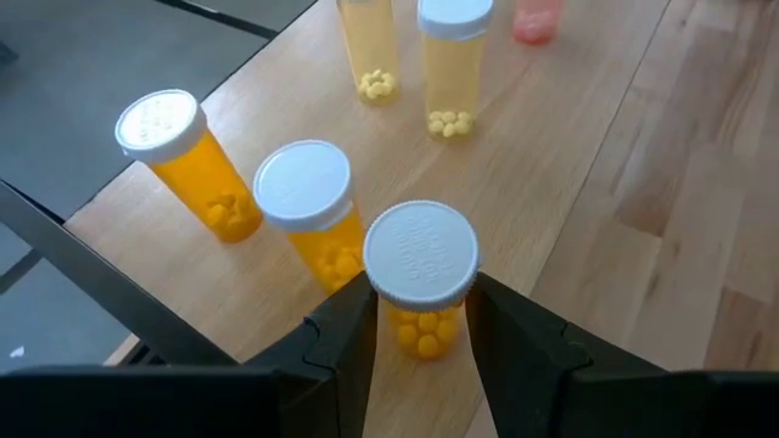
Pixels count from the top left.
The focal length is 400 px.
Q1. Rotate the picture 90 degrees anticlockwise: which edge, top or bottom, is the pink bottle @ 537,18 now closer to?
A1. Top

Q2. Starting at the camera, which would the arm touch after the shorter straight move, the white-capped translucent orange bottle @ 453,20 or the pink bottle @ 537,18?
A2. The white-capped translucent orange bottle

Q3. Would the NumPy slice img[:, :img.shape[1] // 2] include the pink bottle @ 537,18?
A3. No

Q4. Knock the white-capped translucent orange bottle @ 453,20 into the yellow medicine bottle @ 166,139: which way does the yellow medicine bottle @ 166,139 go on camera, right or left?
A4. Left

Q5. If the yellow medicine bottle @ 166,139 and the white cap @ 420,250 got mixed up and traded places, where would the yellow medicine bottle @ 166,139 sit relative to the white cap @ 420,250 afterward, right or left?
A5. Right

Q6. If a robot cleared objects in order of distance from the camera, farthest first, would the white cap @ 420,250 be cleared before the pink bottle @ 537,18?
A6. No

